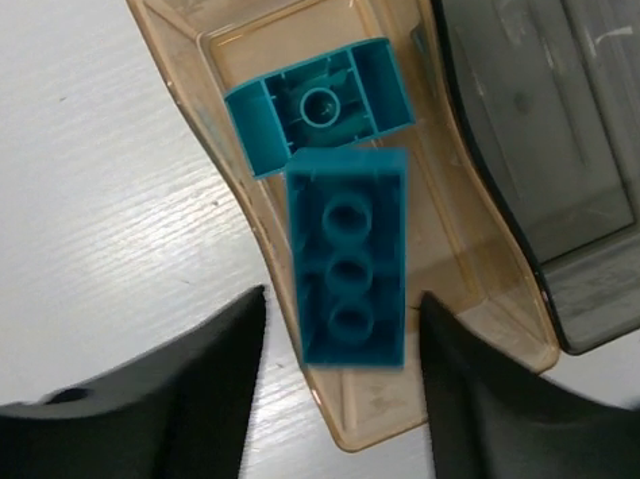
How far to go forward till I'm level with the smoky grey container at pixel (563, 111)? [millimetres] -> About 104mm.
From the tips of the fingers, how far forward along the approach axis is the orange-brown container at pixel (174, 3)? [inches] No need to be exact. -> About 3in.
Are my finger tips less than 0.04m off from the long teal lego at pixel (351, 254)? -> Yes.
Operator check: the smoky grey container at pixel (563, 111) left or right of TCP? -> Right.
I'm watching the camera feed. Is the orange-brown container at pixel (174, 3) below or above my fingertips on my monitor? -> Above.
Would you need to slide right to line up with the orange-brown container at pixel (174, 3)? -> No.
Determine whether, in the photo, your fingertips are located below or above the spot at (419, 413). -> Above.
